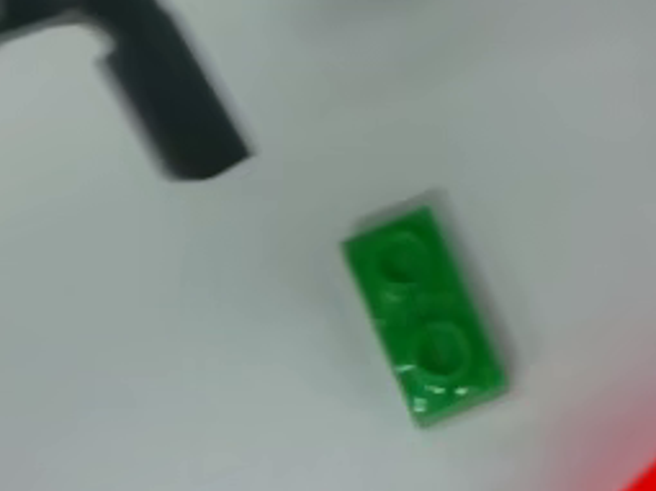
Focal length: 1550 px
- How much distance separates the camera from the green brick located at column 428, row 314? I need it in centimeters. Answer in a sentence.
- The distance between the lens and the green brick located at column 428, row 314 is 24.3 cm.
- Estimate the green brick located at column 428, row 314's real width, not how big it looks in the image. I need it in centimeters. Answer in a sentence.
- The width across the green brick located at column 428, row 314 works out to 1.5 cm.
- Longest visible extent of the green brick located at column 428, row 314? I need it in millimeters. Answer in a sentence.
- Physically, the green brick located at column 428, row 314 is about 33 mm in length.
